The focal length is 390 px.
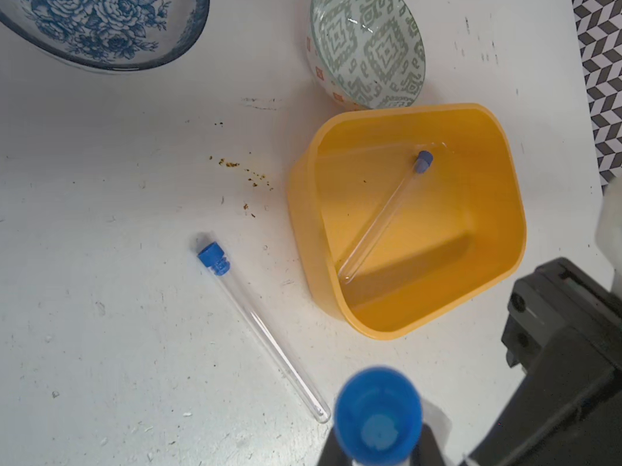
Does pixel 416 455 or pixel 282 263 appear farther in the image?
pixel 282 263

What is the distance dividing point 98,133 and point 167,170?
47 millimetres

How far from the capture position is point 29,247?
25.6 cm

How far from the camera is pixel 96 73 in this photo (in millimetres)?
280

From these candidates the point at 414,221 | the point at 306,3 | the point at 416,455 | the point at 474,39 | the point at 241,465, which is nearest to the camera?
the point at 416,455

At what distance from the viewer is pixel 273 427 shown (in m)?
0.322

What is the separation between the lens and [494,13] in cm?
53.1

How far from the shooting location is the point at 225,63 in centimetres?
32.4

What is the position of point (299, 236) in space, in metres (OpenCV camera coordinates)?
(-0.006, 0.002, 0.324)

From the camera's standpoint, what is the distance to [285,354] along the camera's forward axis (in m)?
0.327

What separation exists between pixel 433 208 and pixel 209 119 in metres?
0.250

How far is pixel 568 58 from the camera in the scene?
24.93 inches

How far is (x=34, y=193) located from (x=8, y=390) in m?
0.105

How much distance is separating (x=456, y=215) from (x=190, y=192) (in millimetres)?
296

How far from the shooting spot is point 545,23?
60.6 cm

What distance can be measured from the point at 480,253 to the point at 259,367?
0.267 meters

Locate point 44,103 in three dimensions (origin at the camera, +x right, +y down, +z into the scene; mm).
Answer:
(-165, -77, 265)

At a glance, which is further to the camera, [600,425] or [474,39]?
[474,39]

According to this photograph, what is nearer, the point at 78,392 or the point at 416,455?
the point at 416,455

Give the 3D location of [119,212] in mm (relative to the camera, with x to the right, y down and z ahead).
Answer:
(-125, -14, 281)

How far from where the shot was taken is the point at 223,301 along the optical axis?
0.309 metres

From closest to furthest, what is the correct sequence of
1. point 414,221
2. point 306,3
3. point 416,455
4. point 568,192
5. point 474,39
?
point 416,455
point 306,3
point 414,221
point 474,39
point 568,192

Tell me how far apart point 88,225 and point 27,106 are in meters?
0.076
